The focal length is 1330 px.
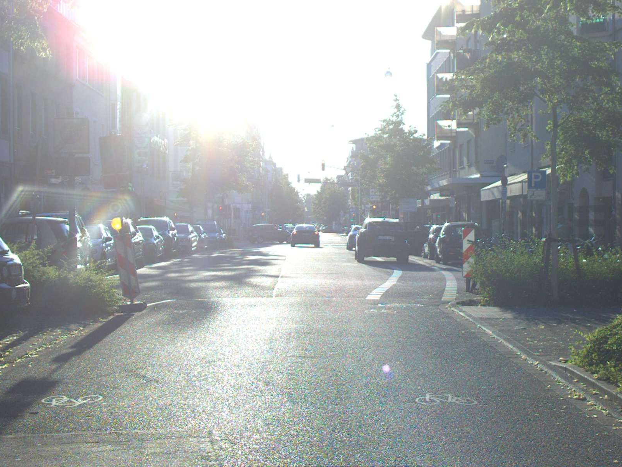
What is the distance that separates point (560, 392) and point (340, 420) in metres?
2.71

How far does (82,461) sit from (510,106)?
1561 centimetres

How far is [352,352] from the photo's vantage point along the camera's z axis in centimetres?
1476

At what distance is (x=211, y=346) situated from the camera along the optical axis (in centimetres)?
1559

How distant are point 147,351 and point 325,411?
524 centimetres

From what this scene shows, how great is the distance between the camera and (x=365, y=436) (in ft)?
30.5

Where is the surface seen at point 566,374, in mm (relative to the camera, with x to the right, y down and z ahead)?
(2458, 1350, 12793)

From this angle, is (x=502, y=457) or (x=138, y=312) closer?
(x=502, y=457)

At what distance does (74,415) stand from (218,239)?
69.8m

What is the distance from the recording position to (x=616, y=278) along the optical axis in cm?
2290

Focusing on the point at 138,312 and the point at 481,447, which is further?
the point at 138,312

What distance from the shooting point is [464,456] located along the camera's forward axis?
8.56 meters

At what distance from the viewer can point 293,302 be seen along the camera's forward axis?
2297 centimetres

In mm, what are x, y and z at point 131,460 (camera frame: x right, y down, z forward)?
(-1144, 1430, 8490)

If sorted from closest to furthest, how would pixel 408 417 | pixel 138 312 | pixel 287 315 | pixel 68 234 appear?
pixel 408 417, pixel 287 315, pixel 138 312, pixel 68 234

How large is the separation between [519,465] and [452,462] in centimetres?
42

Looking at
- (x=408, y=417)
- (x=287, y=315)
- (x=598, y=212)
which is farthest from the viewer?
(x=598, y=212)

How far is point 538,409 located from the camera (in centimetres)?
1060

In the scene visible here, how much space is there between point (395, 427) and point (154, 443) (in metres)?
1.84

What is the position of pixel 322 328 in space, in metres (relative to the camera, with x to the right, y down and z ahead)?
(0.16, 1.27, 17.90)

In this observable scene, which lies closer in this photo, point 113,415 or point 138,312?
point 113,415

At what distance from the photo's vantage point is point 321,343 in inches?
622

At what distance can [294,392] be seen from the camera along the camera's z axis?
1153 centimetres
